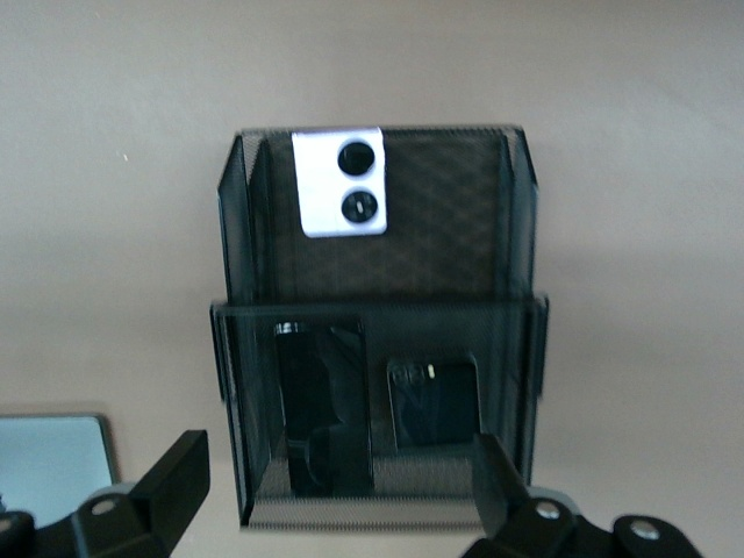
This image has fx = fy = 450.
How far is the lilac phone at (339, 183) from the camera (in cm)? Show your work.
Real span ~ 8.6 cm
Edges: (337, 131), (343, 236)
Span in the image = sqrt((343 - 337)**2 + (236 - 131)**2) = 105 px
Distance from the camera = focal length * real span / span in the image = 450 * 8.6 / 105 = 36.9 cm
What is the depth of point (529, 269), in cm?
35.8
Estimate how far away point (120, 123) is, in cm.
45.2
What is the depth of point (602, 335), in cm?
48.9
